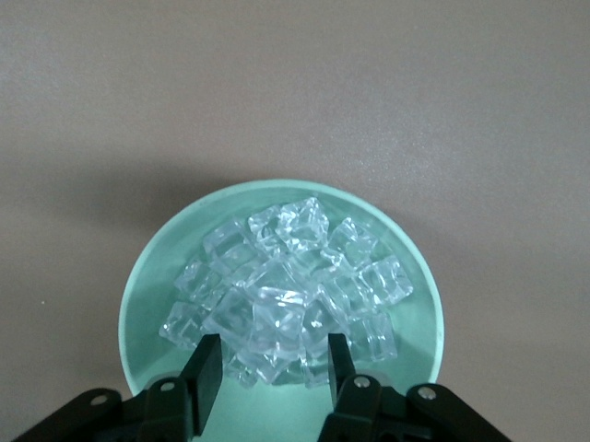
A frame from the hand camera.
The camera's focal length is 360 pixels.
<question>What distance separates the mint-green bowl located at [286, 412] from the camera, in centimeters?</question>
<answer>That's 17.9 cm.</answer>
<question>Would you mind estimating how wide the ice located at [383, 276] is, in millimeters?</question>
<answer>Looks like 18 mm.</answer>
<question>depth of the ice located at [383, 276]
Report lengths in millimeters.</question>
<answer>The camera is 161 mm from the ice located at [383, 276].</answer>
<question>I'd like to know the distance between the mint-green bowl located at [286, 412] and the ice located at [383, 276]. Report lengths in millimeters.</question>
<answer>Roughly 86 mm in a straight line.</answer>
